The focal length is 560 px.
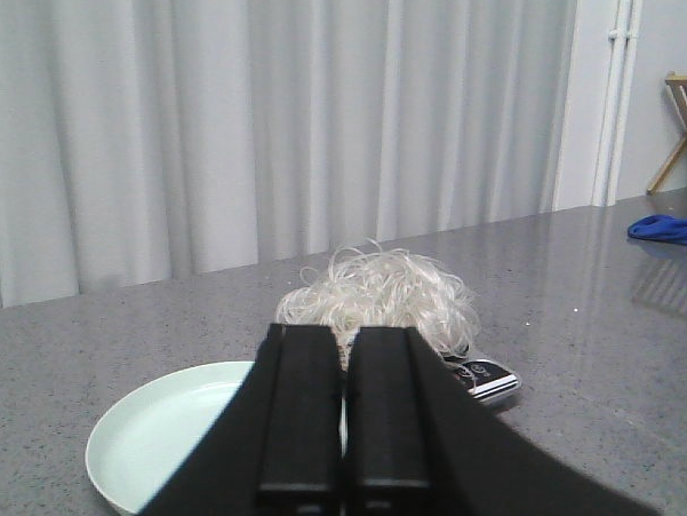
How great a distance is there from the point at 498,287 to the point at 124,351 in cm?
45.8

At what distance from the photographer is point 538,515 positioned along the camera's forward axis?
2.48 inches

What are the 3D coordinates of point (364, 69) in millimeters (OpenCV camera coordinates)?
(31, -287, 844)

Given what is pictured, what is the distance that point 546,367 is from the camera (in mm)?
538

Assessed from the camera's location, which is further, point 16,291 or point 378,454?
point 16,291

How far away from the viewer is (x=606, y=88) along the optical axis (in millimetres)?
1147

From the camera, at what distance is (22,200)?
0.64m

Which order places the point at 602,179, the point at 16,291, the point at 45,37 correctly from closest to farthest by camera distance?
1. the point at 45,37
2. the point at 16,291
3. the point at 602,179

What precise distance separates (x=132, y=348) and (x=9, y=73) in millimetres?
323

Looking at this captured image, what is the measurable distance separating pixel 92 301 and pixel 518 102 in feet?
2.62

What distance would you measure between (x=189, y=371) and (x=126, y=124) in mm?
351

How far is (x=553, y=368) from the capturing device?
535 mm

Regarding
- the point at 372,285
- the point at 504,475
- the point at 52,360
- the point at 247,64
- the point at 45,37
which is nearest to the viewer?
the point at 504,475

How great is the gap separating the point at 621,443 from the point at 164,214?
0.58 meters

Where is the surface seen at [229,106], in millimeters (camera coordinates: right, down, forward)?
(-152, -201, 742)

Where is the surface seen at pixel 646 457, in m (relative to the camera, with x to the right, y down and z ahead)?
(0.220, 0.144, 0.415)

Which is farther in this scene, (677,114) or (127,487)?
(677,114)

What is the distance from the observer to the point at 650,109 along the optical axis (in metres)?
1.24

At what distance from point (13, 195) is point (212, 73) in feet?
0.91

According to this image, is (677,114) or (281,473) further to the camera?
(677,114)

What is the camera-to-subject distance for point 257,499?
0.07 metres

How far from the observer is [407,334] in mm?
114

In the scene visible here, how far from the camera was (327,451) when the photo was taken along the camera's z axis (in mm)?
80
